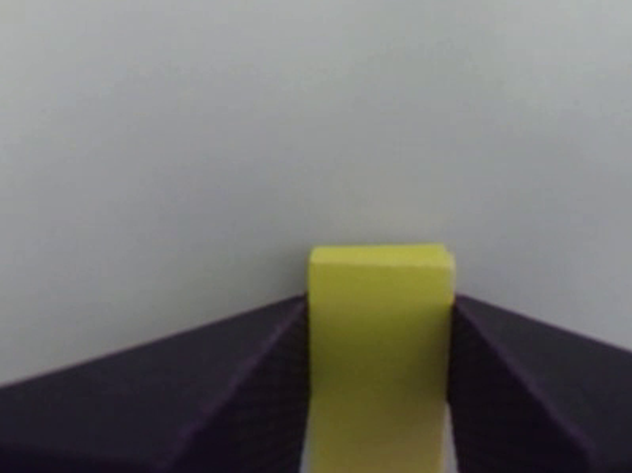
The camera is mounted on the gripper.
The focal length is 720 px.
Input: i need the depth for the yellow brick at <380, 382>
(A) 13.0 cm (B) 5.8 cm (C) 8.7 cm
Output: A
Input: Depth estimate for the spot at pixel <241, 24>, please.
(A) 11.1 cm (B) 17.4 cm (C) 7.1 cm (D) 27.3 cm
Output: A
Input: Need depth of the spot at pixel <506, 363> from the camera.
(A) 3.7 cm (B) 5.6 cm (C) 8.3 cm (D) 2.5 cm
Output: C
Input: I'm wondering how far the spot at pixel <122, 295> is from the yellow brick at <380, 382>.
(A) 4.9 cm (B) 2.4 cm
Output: A
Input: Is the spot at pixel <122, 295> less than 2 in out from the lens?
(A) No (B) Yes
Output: A
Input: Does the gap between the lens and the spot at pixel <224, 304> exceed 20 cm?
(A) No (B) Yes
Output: A
